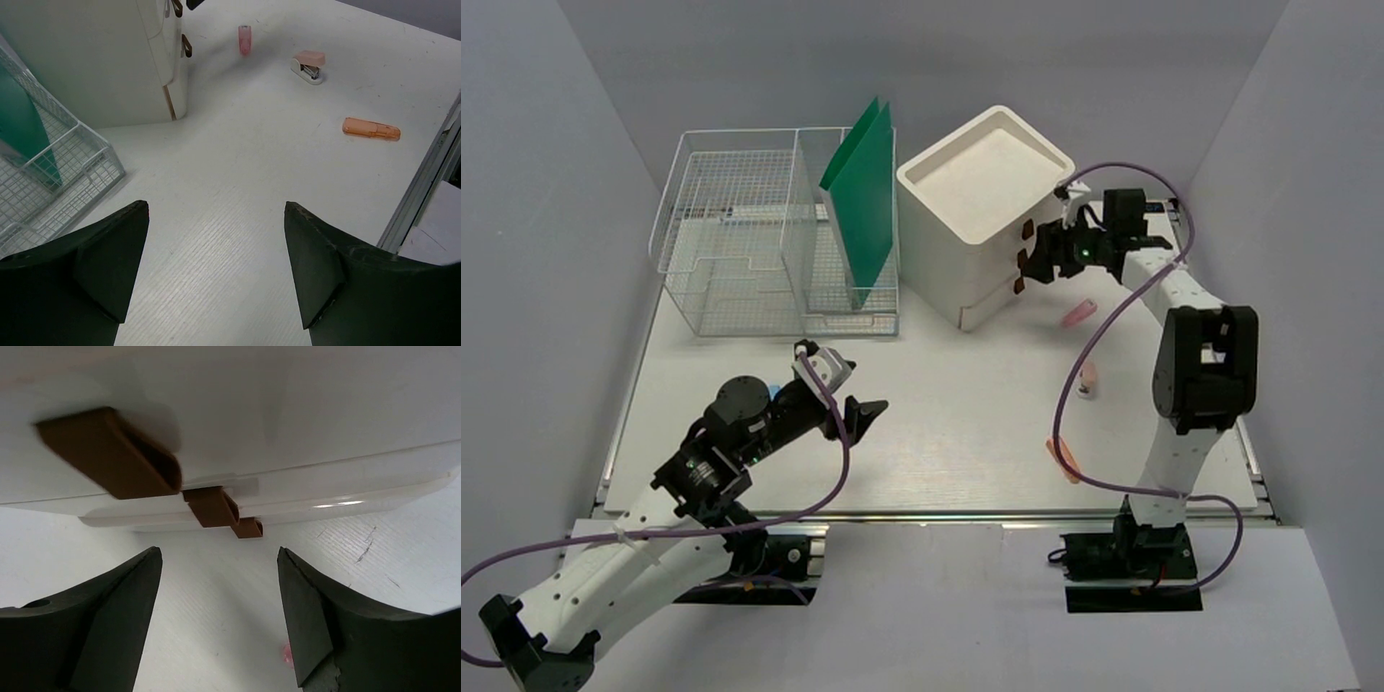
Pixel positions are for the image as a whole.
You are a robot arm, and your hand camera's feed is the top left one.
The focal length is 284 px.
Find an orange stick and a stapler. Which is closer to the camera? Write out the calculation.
Orange stick: at (371, 129), depth: about 43.4 cm
Stapler: at (309, 65), depth: about 48.7 cm
Compare the depths: 43.4 < 48.7
Closer: orange stick
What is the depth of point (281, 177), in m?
0.41
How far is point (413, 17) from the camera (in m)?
0.60
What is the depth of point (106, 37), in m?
0.32
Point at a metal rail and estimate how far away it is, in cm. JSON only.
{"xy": [425, 180], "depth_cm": 40.0}
